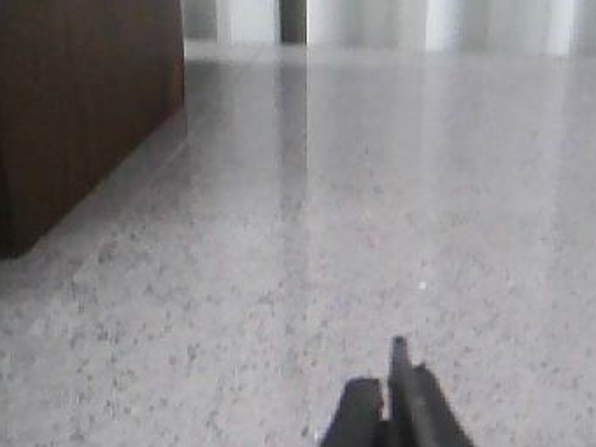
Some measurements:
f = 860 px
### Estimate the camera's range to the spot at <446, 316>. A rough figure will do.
34 cm

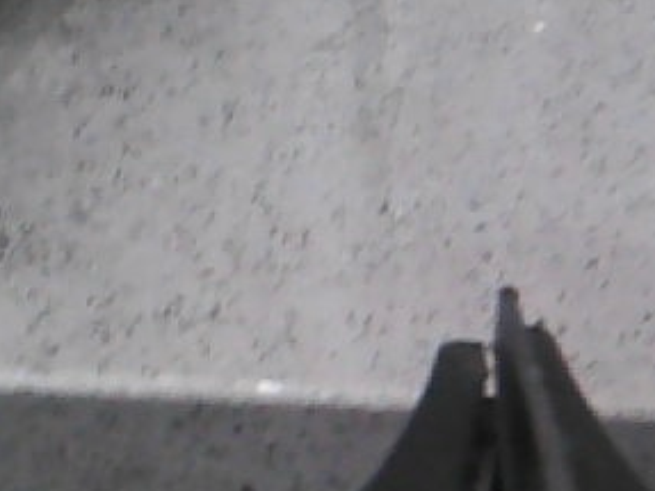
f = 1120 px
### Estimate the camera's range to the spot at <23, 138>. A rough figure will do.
30 cm

